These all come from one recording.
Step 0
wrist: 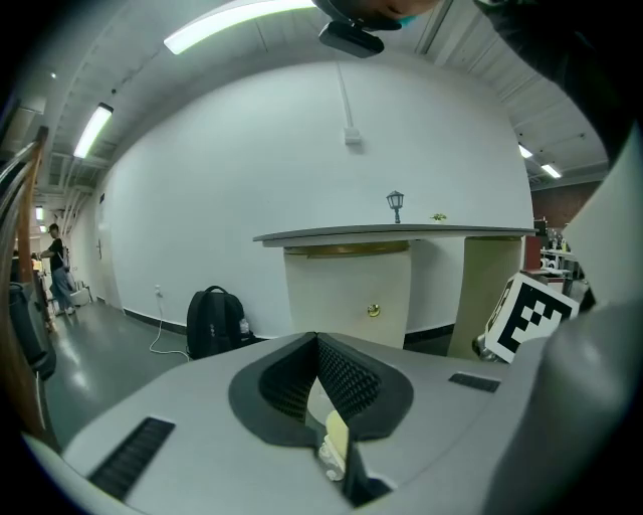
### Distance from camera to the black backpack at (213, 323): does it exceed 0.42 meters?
yes

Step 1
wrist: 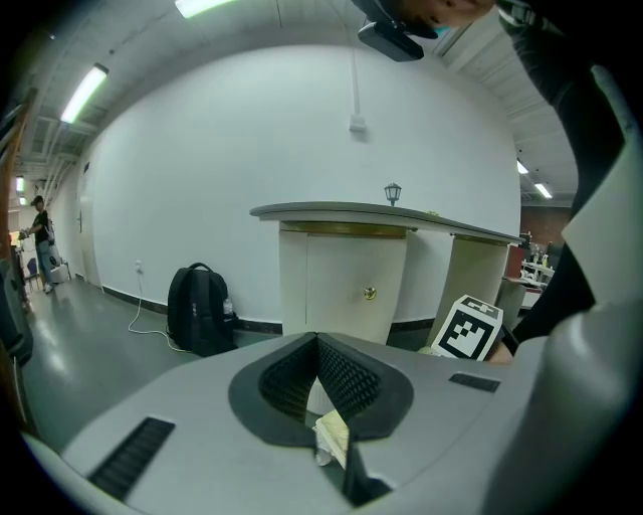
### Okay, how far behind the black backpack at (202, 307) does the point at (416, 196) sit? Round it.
around 0.15 meters

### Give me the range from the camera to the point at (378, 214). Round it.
around 0.22 meters

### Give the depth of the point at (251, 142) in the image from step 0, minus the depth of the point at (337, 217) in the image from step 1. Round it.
0.56 meters

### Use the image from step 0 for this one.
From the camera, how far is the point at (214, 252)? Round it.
around 0.89 meters

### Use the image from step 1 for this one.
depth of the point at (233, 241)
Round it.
around 0.82 meters

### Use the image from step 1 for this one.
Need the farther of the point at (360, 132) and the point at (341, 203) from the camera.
the point at (360, 132)

